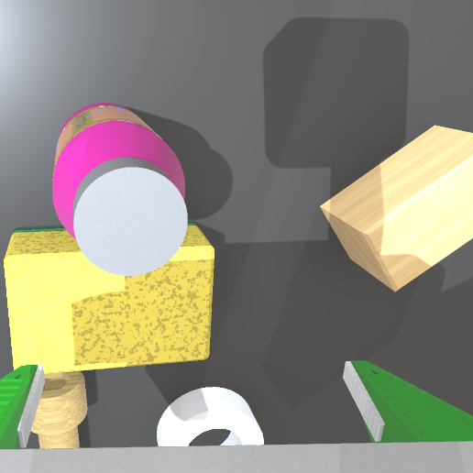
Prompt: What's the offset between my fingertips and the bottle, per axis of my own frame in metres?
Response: left 0.019 / up 0.045 / forward 0.015

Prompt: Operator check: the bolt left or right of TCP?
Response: left

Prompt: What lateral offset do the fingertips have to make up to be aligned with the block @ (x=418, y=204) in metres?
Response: right 0.102

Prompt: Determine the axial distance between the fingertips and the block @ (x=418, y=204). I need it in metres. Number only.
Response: 0.094

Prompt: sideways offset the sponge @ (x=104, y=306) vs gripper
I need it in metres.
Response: left 0.032

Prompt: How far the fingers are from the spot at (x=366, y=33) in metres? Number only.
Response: 0.182

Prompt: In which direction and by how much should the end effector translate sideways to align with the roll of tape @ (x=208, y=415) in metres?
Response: right 0.016

